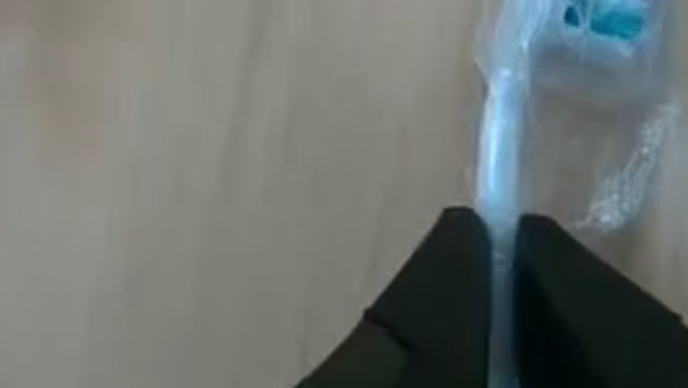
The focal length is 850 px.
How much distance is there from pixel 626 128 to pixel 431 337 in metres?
0.06

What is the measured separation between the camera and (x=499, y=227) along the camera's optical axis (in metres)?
0.11

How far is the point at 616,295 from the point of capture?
8.0 centimetres

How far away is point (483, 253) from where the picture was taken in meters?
0.09

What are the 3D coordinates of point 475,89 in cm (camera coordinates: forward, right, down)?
(12.0, 1.9, -1.5)

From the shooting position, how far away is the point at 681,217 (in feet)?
0.37

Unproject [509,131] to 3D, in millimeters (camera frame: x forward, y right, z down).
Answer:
(118, 24, -9)

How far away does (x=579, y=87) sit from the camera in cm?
11.7

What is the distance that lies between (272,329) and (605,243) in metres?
0.05

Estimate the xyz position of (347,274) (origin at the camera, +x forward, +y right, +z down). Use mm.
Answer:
(122, 1, 11)

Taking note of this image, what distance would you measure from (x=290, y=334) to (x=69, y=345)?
33 mm

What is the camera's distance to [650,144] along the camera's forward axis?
11.5 centimetres

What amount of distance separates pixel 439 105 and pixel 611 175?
0.086ft

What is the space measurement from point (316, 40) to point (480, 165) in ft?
0.10

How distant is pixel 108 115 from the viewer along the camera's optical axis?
0.13 m

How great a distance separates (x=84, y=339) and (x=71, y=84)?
3.8cm

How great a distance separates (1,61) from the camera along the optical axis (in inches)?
5.30

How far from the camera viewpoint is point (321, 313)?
0.12 m
